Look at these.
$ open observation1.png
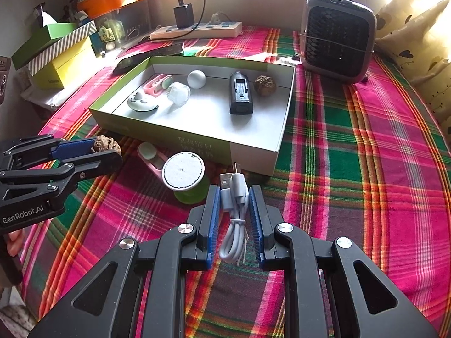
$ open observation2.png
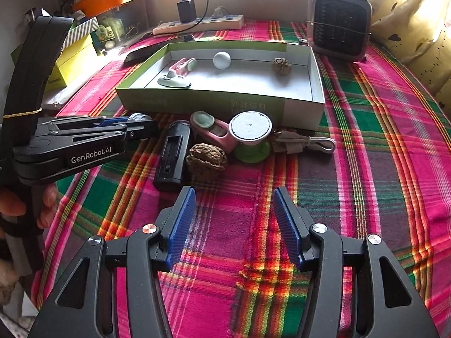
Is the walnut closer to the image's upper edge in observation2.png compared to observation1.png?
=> no
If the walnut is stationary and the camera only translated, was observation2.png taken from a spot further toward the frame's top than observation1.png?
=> yes
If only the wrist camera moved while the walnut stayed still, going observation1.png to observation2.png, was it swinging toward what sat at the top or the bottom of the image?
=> the top
